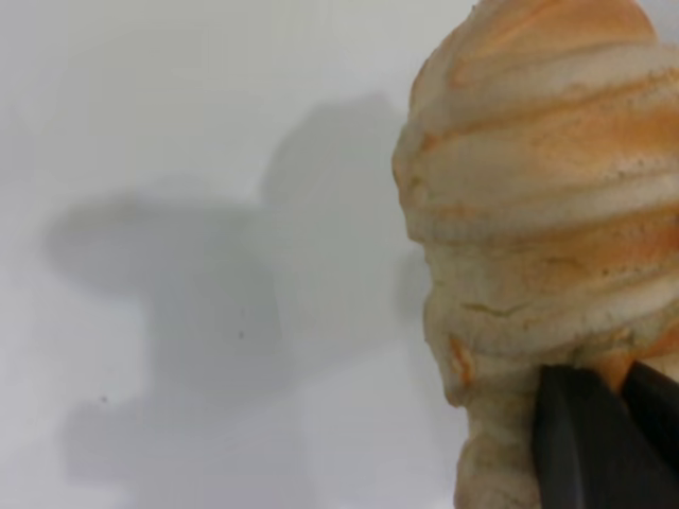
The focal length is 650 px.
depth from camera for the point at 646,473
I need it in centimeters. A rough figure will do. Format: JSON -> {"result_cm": 9}
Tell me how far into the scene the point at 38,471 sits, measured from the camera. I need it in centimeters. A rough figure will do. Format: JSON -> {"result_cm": 23}
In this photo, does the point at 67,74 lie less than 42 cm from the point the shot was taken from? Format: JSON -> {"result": true}
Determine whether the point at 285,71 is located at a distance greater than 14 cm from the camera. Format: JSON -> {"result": true}
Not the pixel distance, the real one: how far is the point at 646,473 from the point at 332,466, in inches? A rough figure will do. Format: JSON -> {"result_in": 7}
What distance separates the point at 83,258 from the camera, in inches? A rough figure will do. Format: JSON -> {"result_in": 9}
